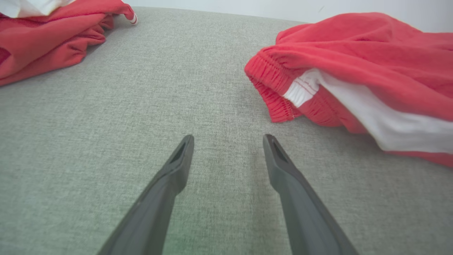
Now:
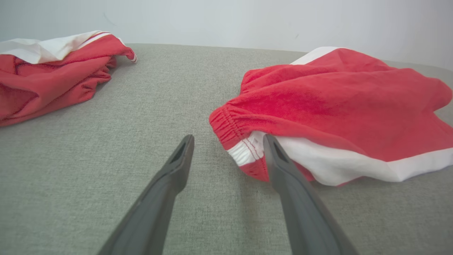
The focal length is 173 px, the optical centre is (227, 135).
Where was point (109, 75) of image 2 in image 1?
[103, 36]
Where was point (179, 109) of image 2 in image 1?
[184, 80]
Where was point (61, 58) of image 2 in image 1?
[46, 14]
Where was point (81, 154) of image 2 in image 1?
[60, 128]
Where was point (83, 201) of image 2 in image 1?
[58, 187]
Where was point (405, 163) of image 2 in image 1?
out of view
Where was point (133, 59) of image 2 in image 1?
[133, 20]
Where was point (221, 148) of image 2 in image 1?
[234, 132]
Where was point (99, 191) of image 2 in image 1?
[79, 176]
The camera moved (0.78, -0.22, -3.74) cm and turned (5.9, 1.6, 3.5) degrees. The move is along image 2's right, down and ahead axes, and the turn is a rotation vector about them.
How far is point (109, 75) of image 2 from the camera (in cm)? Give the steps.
Same point in image 1: (103, 36)
Lens distortion: too large to triangulate
Estimated depth ≈ 25.2 cm
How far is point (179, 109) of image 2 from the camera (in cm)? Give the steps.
Same point in image 1: (184, 80)
Lens distortion: small
Without the rotation = (184, 80) rotated by (-5.9, -1.6, -3.5) degrees = (177, 102)
Disparity in y = 102 − 109 = -7 px, too small to triangulate
Estimated depth ≈ 21.1 cm
